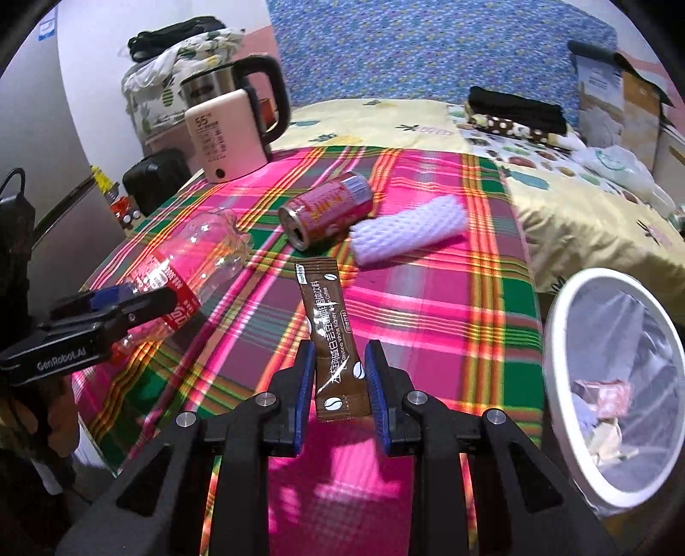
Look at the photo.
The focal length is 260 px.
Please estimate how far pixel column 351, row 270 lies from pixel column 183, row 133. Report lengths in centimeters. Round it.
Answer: 111 centimeters or so.
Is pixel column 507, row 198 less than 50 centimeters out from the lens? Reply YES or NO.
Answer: YES
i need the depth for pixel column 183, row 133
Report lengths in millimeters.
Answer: About 859 millimeters.
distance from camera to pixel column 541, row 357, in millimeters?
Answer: 141 millimeters from the camera.
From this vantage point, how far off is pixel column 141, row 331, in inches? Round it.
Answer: Maybe 6 inches.
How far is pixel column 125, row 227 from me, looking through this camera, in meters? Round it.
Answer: 0.83 meters or so.
